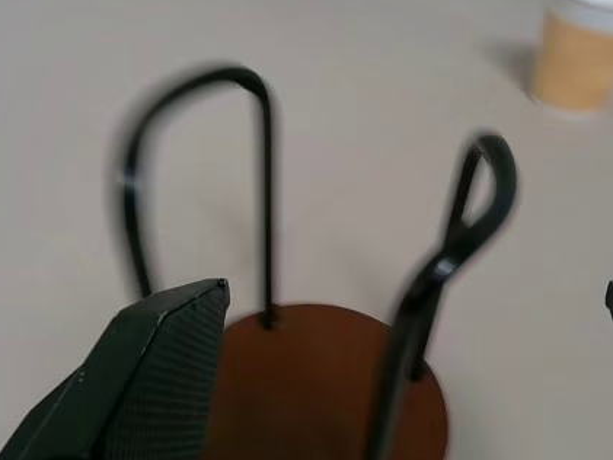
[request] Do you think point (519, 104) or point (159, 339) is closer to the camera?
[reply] point (159, 339)
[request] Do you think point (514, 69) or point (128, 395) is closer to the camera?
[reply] point (128, 395)
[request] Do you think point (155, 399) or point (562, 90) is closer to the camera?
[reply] point (155, 399)
